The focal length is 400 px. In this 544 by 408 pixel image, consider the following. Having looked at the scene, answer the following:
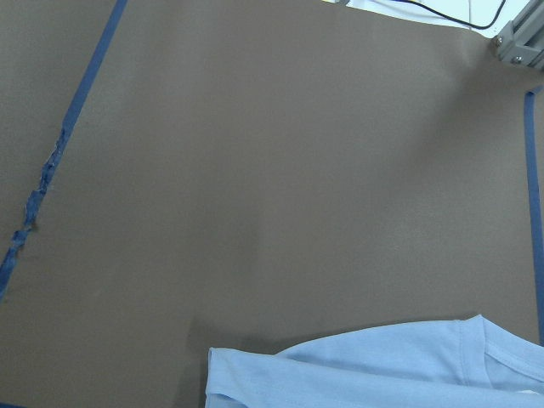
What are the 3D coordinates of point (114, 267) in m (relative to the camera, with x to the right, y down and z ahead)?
(-0.113, 0.044, 0.283)

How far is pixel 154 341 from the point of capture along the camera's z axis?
26.9cm

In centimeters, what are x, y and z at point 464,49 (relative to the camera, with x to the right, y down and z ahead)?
(19.3, -15.8, 39.7)

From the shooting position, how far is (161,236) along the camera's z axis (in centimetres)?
29.5

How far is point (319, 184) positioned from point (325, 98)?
0.283ft

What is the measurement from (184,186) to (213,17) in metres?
0.176

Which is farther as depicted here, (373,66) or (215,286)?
(373,66)

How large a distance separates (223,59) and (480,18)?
0.427 meters

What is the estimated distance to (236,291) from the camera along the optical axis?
0.944 ft

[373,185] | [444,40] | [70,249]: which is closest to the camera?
[70,249]

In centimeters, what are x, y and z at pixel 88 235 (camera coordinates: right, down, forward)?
(-13.4, 2.2, 28.9)

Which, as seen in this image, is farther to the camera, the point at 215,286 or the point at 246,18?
the point at 246,18

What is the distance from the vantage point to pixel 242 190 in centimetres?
31.6

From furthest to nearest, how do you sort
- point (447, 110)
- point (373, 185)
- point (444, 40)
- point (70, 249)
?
1. point (444, 40)
2. point (447, 110)
3. point (373, 185)
4. point (70, 249)

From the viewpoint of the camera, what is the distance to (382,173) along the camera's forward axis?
336mm

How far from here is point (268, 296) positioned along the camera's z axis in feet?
0.949

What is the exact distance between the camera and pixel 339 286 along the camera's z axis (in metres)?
0.298

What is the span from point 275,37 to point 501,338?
31.9 cm

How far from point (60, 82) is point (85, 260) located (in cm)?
15.7

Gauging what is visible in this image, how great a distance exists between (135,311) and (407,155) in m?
0.254

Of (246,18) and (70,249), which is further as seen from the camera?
(246,18)

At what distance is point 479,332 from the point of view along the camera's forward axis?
29.7cm

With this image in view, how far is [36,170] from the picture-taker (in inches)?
11.89
